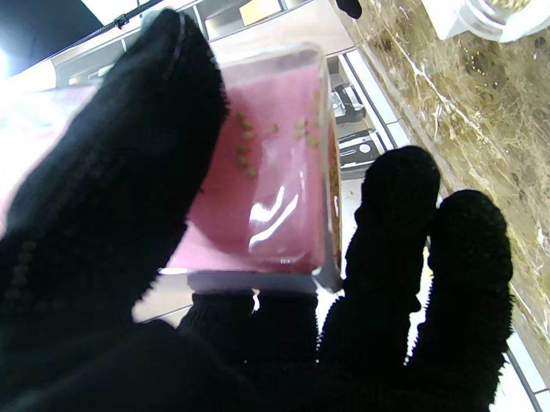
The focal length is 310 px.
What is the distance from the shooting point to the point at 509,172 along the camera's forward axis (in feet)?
1.00

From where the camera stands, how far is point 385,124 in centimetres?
61.9

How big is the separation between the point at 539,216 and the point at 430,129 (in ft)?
0.62

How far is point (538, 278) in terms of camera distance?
33.1cm

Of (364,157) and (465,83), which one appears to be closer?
(465,83)

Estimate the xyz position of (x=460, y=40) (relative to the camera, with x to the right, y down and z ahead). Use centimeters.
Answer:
(16.9, -15.1, 29.3)

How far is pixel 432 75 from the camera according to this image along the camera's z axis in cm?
37.0

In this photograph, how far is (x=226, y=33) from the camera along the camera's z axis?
0.92m

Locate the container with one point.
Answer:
(271, 189)

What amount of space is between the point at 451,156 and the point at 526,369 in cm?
30.1

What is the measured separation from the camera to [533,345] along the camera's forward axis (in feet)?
1.33

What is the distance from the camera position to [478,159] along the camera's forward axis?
0.35 m

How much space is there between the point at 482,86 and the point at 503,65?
0.04 meters

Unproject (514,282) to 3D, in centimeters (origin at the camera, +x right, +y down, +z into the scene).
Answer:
(29.1, 9.3, 38.7)

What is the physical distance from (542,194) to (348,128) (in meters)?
0.41

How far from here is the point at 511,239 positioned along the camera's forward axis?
351 millimetres

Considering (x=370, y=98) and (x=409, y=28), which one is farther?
(x=370, y=98)
